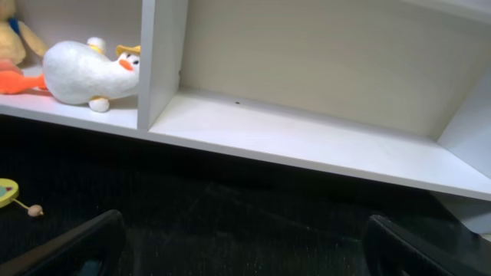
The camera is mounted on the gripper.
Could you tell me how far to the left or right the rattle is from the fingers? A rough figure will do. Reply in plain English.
0.26 m left to line up with the rattle.
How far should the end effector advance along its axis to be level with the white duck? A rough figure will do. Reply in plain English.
Roughly 0.21 m ahead of the tips.
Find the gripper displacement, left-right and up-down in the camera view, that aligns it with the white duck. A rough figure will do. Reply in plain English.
Jog 0.19 m left and 0.01 m up.
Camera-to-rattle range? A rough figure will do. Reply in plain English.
The depth is 0.27 m.
